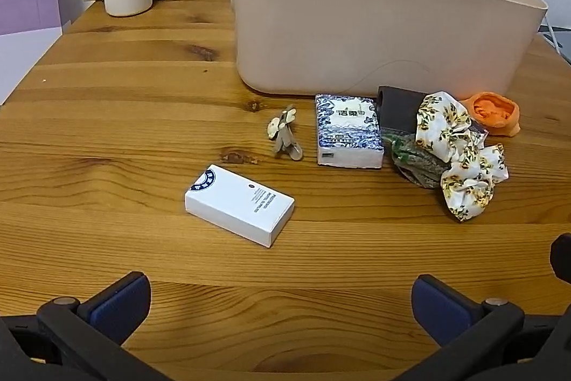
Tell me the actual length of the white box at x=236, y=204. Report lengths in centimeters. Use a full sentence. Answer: Physically, the white box at x=236, y=204 is about 6.1cm in length.
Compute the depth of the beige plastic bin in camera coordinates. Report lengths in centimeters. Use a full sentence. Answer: From the lens, the beige plastic bin is about 27.5cm away.
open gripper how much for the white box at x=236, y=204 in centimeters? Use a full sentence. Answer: The white box at x=236, y=204 measures 3.4cm across.
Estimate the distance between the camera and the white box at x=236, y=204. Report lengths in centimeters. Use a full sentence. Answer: In this image, the depth of the white box at x=236, y=204 is roughly 23.4cm.
